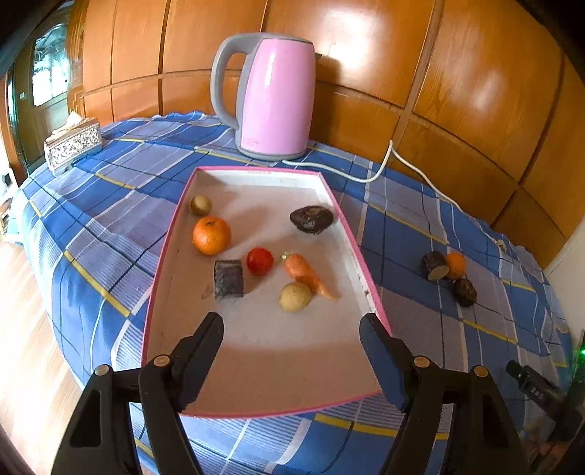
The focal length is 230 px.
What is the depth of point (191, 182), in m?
0.266
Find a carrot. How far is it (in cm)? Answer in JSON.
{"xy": [306, 276], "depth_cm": 20.6}
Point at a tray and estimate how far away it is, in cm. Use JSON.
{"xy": [172, 234], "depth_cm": 20.3}
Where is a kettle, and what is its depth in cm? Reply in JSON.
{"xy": [274, 99], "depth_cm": 30.9}
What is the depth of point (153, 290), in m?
0.153
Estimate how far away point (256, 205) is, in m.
0.288
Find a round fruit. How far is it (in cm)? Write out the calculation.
Pixel: (295, 297)
Edges: (286, 312), (303, 283)
Apparent size = √((303 - 286)² + (312 - 283)²) = 34 px
True size ≈ 2.8 cm
Distance = focal length × true size / apparent size = 230 × 2.8 / 34 = 18.9 cm
